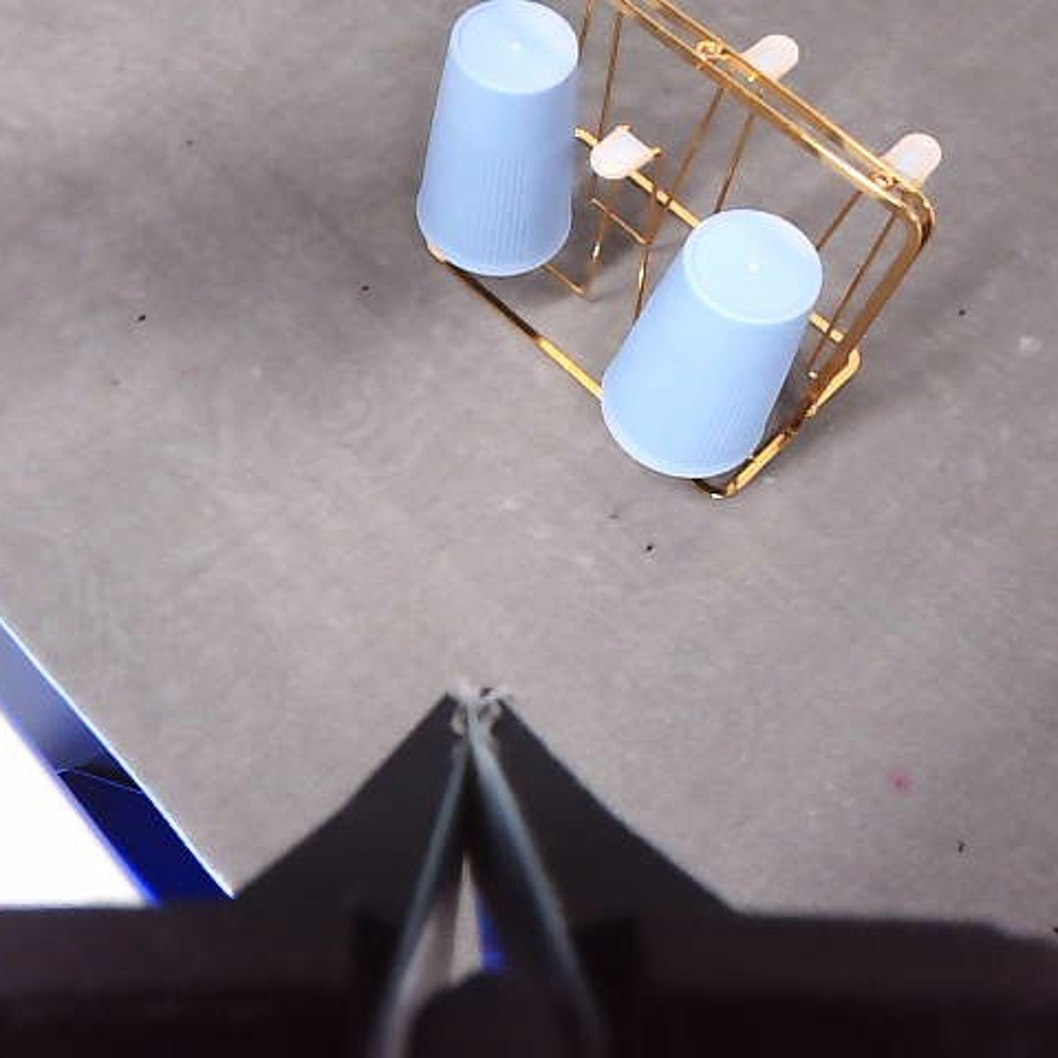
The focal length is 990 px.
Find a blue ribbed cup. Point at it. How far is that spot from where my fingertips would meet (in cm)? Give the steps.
Where the fingertips would meet: at (479, 717), depth ≈ 13.4 cm
Blue ribbed cup: at (494, 192), depth ≈ 46.0 cm
Ahead = object depth - fingertip depth = 46.0 - 13.4 = 32.6 cm
Right of the fingertips ≈ 0.7 cm
Down from the fingertips ≈ -18.0 cm
Distance = sqrt(ahead^2 + right^2 + down^2) = sqrt(32.6^2 + 0.7^2 + (-18.0)^2) = 37.2 cm
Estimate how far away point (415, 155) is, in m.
0.59
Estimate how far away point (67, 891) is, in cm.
43.5
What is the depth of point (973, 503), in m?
0.52
